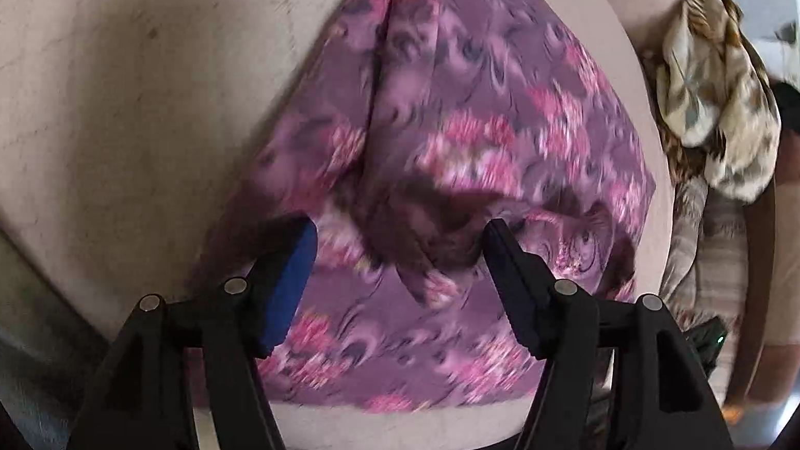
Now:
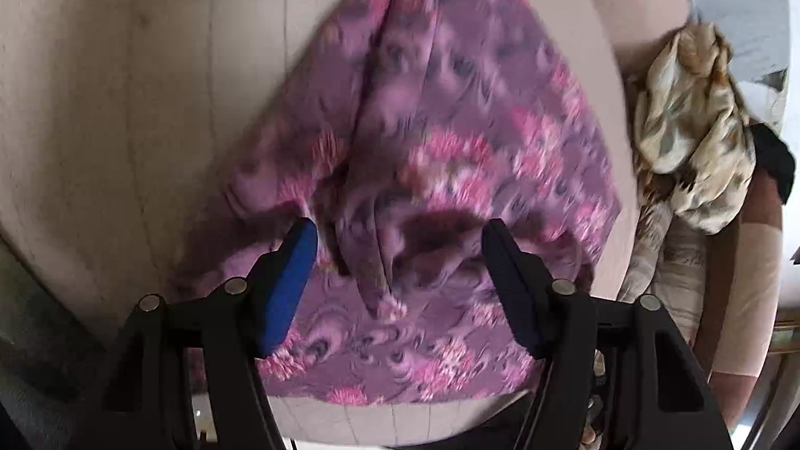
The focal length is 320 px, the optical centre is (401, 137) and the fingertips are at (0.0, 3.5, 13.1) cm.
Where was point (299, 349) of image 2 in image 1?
[334, 354]
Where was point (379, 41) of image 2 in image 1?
[385, 35]
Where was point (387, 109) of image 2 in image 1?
[400, 97]
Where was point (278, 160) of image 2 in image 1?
[295, 155]
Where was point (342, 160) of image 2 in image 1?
[359, 150]
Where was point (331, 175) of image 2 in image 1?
[349, 166]
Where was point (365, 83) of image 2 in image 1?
[376, 75]
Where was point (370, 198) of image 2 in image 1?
[390, 188]
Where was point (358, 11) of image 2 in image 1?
[360, 8]
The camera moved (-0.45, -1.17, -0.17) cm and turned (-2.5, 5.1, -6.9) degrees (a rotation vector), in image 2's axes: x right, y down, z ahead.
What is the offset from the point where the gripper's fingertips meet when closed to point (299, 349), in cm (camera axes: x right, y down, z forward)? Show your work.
Same point in image 1: (334, 354)
Lens distortion: too large to triangulate
Estimated depth ≈ 11.5 cm
Right of the camera ≈ -4.6 cm
Down from the camera ≈ 9.5 cm
From the fingertips = (right, down, depth) − fingertips = (-4.6, 9.5, 11.5) − (0.0, 3.5, 13.1) = (-4.6, 6.0, -1.6) cm
Between the fingers? no
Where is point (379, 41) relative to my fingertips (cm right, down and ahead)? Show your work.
Same point in image 1: (385, 35)
Lens distortion: small
With the camera's turn undone = (385, 35) rotated by (2.5, -5.1, 6.9) degrees = (369, 16)
Disparity in y = 16 − 41 = -25 px
Pixels from centre = 16 − 137 = -121 px
Depth = (focal length × move down − pixels from centre × move ahead) ÷ disparity = (320 × (-1.17) − (-121) × (-0.17)) ÷ (-25) = (-374.4 − 20.57) ÷ (-25) = -394.97 ÷ (-25) = 15.8 cm
Right of the camera ≈ -1.2 cm
Down from the camera ≈ -4.9 cm
From the fingertips = (right, down, depth) − fingertips = (-1.2, -4.9, 15.8) − (0.0, 3.5, 13.1) = (-1.2, -8.4, 2.7) cm
Between the fingers? no
